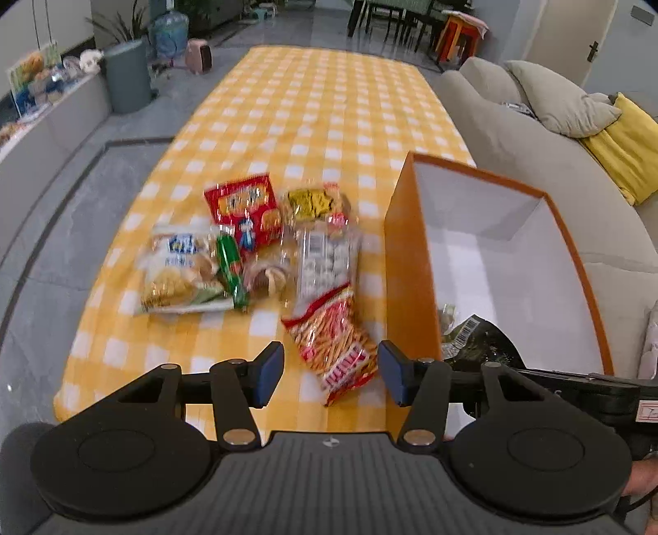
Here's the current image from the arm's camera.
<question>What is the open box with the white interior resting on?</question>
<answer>It is resting on the table covered with a checked cloth.</answer>
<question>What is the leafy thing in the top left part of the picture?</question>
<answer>A potted plant</answer>
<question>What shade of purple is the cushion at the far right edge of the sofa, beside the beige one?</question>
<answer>That cushion is yellow, not purple.</answer>
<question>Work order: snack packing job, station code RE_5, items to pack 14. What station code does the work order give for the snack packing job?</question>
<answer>RE_5</answer>
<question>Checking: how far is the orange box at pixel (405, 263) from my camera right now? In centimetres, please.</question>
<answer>I'd say 28.6 centimeters.</answer>
